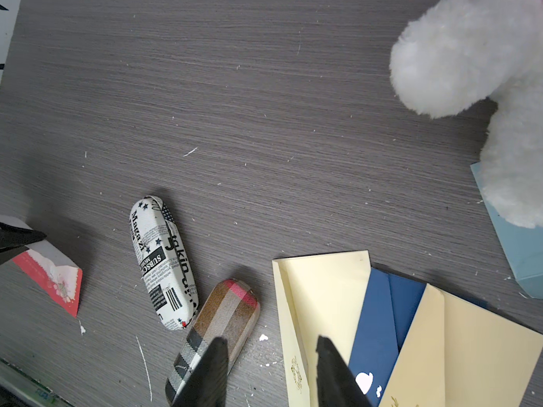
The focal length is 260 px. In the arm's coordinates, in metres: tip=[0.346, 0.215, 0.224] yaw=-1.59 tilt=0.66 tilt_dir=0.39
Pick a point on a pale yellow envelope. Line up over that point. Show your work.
Pale yellow envelope: pixel (319, 283)
Going straight down, the gripper lands at: (332, 275)
Error right in the picture ≈ -0.014 m
Error up in the picture ≈ -0.008 m
Picture right, in the arm's axes = (cos(yaw), sin(yaw)) = (cos(-1.59), sin(-1.59)) = (-0.019, -1.000)
Picture up, in the arm's axes = (-sin(yaw), cos(yaw)) = (1.000, -0.019)
Move = error right × picture right + error up × picture up = -0.014 × (-0.019, -1.000) + (-0.008) × (1.000, -0.019) = (-0.008, 0.014) m
Target = tip + move = (0.346, 0.215) + (-0.008, 0.014) = (0.338, 0.229) m
Length of the move = √((-0.008)² + 0.014²) = 0.016 m
Lined up before moving (within 0.02 m)? 0.016 < 0.02, so yes
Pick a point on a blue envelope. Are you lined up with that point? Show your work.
Blue envelope: pixel (392, 293)
Going straight down, the gripper lands at: (332, 275)
Error right in the picture ≈ 0.060 m
Error up in the picture ≈ -0.014 m
Picture right, in the arm's axes = (cos(yaw), sin(yaw)) = (cos(-1.59), sin(-1.59)) = (-0.019, -1.000)
Picture up, in the arm's axes = (-sin(yaw), cos(yaw)) = (1.000, -0.019)
Move = error right × picture right + error up × picture up = 0.060 × (-0.019, -1.000) + (-0.014) × (1.000, -0.019) = (-0.015, -0.060) m
Target = tip + move = (0.346, 0.215) + (-0.015, -0.060) = (0.331, 0.155) m
Length of the move = √((-0.015)² + (-0.060)²) = 0.062 m
Lined up (within 0.02 m)? 0.062 ≥ 0.02, so no
